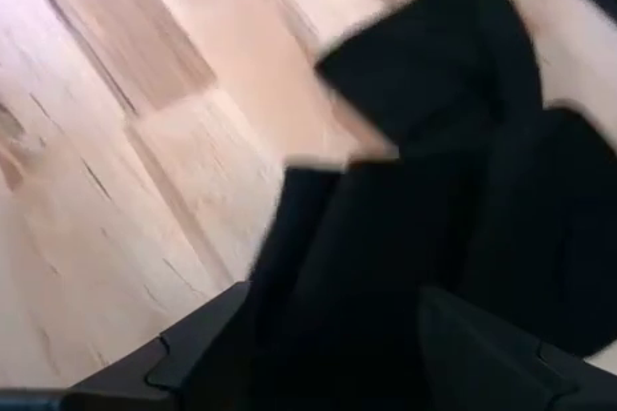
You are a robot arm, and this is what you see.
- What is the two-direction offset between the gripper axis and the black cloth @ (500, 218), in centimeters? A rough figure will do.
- 6 centimetres to the right; 1 centimetre up
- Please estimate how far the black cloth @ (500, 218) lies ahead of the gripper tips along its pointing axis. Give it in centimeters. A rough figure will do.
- 4 centimetres
